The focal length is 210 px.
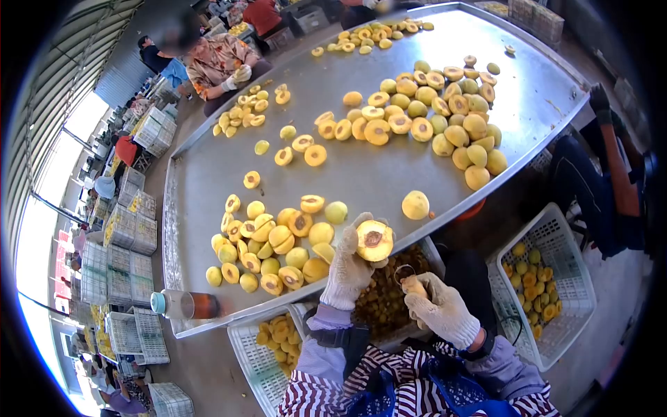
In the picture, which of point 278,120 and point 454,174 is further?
point 278,120

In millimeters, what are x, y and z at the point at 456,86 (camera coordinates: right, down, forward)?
(402, -386, 533)

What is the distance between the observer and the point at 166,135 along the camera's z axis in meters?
2.27

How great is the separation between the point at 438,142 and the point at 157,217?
260.3 centimetres

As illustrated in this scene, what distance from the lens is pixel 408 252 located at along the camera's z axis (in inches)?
29.11

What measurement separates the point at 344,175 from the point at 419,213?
9.46 inches

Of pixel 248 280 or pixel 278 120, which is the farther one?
pixel 278 120

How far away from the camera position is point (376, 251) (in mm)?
343

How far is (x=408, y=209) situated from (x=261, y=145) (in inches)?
23.04

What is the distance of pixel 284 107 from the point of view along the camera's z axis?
86.1 centimetres

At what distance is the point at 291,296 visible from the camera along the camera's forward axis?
494mm

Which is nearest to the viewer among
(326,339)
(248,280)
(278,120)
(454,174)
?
(326,339)

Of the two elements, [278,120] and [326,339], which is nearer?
[326,339]

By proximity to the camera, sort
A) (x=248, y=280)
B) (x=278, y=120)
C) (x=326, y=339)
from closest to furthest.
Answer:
(x=326, y=339)
(x=248, y=280)
(x=278, y=120)

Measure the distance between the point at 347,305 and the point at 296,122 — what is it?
68.2 centimetres

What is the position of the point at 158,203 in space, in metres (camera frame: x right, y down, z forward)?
(-2.019, -0.021, 1.867)

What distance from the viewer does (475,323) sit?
22.3cm

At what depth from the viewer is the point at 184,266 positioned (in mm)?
755

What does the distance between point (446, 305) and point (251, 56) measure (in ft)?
4.90

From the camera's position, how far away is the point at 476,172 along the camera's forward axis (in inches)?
17.50

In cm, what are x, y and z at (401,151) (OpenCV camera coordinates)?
(19.6, -15.5, 58.1)

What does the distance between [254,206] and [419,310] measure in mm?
577

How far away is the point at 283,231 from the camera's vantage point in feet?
1.82
